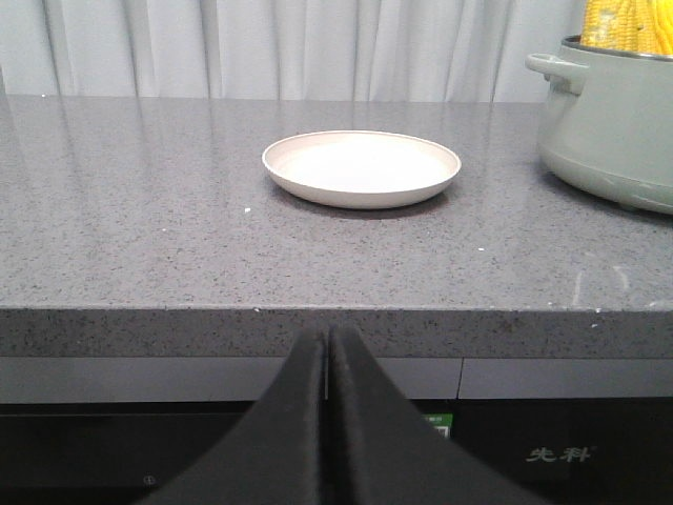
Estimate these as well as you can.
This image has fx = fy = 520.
The distance between the lens and the spot at pixel (x=84, y=281) is 35.5cm.
From the camera's viewpoint, the farther of the spot at pixel (x=474, y=424) and the spot at pixel (x=435, y=312) is the spot at pixel (x=474, y=424).
The z-distance from the camera to the spot at pixel (x=61, y=471) is 39.8cm.
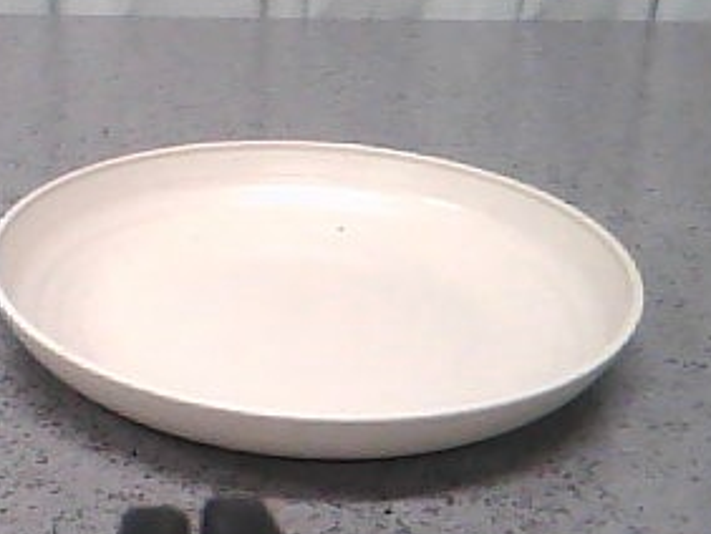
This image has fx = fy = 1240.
The distance between the lens and the spot at pixel (x=399, y=376) is 36.4cm.
From the camera's viewpoint, the farther of the spot at pixel (x=102, y=356) and the spot at pixel (x=228, y=185) is the spot at pixel (x=228, y=185).
The z-distance from the camera to the spot at pixel (x=374, y=137) is 57.6cm.
